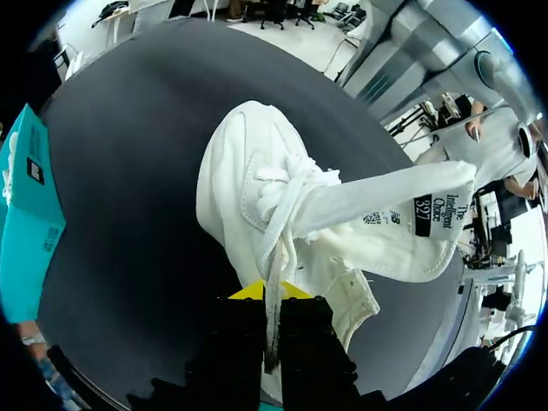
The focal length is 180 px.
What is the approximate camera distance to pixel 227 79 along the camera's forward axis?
30.3 cm

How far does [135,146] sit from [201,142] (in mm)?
115

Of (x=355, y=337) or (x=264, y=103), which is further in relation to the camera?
(x=264, y=103)

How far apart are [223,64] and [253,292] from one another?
0.442 m

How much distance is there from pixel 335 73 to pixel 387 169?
1.245 m

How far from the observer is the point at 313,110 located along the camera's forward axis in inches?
13.19

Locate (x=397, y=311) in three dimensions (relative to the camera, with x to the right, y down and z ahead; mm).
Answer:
(256, 217, 268)

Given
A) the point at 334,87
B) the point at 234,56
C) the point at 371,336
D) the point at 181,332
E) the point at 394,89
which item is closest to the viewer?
the point at 181,332

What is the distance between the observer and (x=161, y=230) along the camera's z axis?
20.5 centimetres

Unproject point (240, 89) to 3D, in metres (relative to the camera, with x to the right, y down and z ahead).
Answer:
(-0.065, -0.228, 0.302)

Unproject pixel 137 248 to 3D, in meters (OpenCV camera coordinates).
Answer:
(-0.179, 0.056, 0.188)

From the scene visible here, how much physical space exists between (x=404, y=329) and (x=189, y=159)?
54.1cm

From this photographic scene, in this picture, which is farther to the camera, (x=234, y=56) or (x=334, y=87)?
(x=334, y=87)

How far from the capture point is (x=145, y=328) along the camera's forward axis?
0.158m

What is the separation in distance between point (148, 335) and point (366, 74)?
952mm

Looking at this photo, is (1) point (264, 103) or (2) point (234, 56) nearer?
(1) point (264, 103)

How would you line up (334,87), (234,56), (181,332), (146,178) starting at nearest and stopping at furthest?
(181,332) → (146,178) → (234,56) → (334,87)

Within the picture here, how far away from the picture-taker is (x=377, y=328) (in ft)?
0.809

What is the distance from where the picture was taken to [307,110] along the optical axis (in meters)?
0.330

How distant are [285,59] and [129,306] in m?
0.611

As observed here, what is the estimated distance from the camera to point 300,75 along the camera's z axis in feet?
1.202

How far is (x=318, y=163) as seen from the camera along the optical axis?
297 mm

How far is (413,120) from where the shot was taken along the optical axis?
0.928m
